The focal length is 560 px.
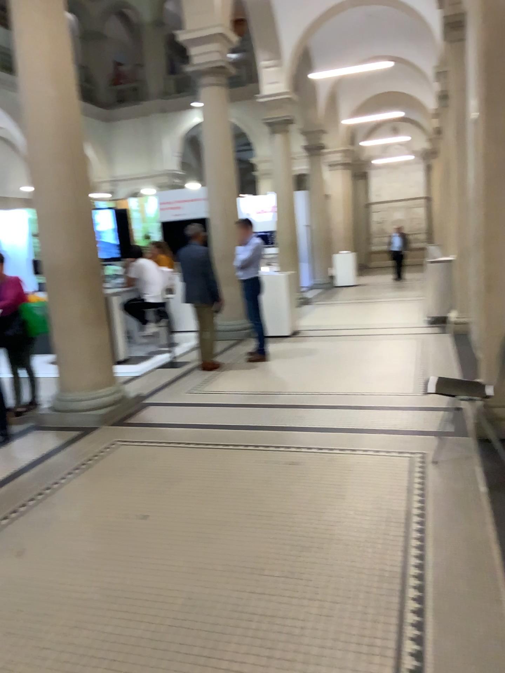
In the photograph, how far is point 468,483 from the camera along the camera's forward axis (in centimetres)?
325

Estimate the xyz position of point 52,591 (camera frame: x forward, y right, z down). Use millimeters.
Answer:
(2551, -920, 1177)

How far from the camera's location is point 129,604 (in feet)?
7.91

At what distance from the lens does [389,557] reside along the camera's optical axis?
102 inches

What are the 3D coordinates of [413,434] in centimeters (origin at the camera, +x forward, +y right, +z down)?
(416, 119, 74)

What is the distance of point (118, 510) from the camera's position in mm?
3285

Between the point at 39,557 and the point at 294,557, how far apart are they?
51.5 inches

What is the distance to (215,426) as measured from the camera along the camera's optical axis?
4.71m

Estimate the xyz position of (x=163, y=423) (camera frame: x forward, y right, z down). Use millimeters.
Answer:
(4840, -786, 771)

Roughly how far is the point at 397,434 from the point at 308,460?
0.80m

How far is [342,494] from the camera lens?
327cm

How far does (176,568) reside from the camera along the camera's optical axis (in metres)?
2.65

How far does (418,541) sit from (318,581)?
57 centimetres

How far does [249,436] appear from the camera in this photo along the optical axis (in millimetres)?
4406

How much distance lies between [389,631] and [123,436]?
2913 millimetres

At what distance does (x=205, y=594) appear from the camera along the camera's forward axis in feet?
7.97

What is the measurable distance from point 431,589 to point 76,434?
3.26m
